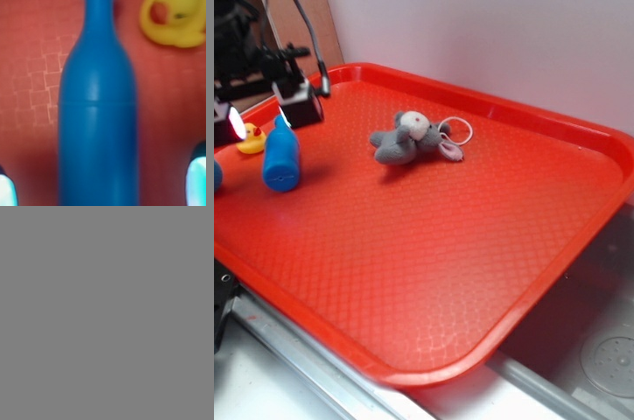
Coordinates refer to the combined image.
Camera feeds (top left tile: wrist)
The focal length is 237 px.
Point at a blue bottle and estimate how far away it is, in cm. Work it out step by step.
Location: (98, 132)
Endpoints: (58, 113), (136, 113)
Size in the image = 136 - 58 = 78 px
Real size ≈ 3.1 cm
Distance = focal length * real size / size in the image = 237 * 3.1 / 78 = 9.4 cm
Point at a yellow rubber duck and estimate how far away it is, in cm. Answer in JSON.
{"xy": [177, 11], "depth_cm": 9.1}
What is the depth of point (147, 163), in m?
0.113
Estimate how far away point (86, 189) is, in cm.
8.5
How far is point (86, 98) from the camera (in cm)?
8.8
